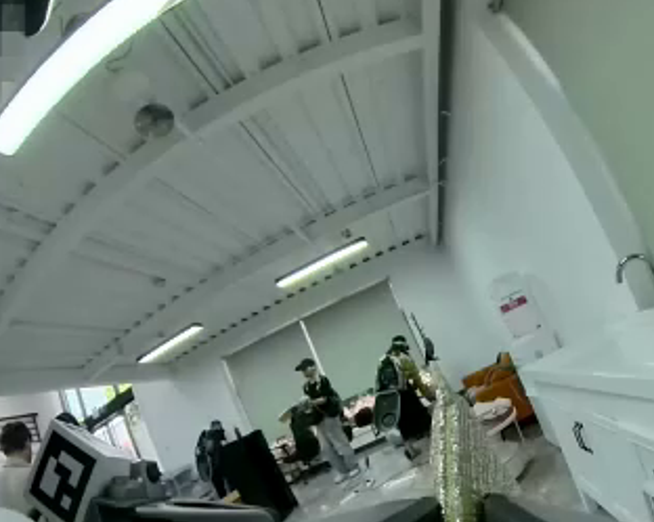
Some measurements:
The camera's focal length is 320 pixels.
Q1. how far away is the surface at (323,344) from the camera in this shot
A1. approx. 460.8 cm

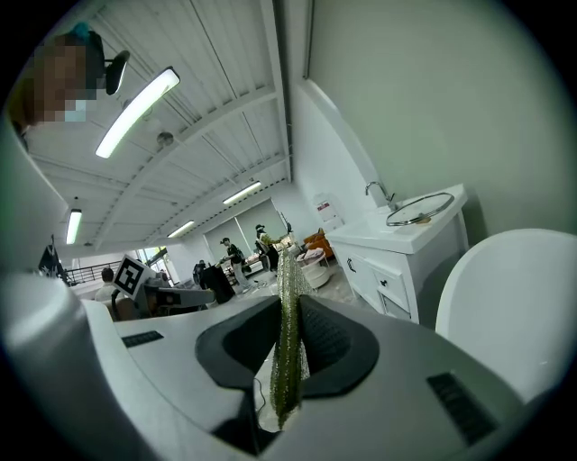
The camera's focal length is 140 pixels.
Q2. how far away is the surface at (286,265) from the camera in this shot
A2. approx. 11.9 cm

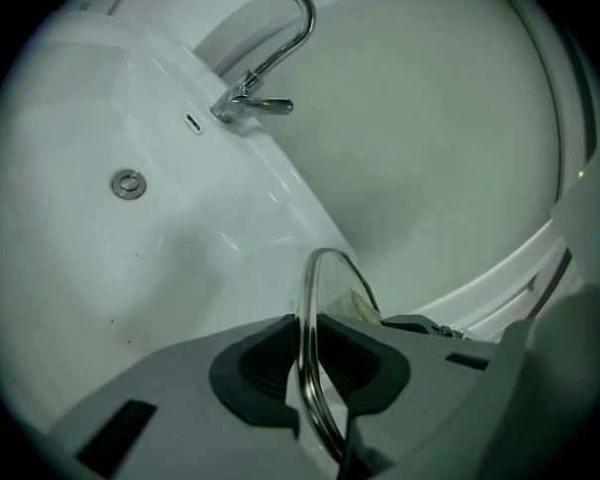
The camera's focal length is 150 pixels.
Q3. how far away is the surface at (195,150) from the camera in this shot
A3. approx. 21.1 cm

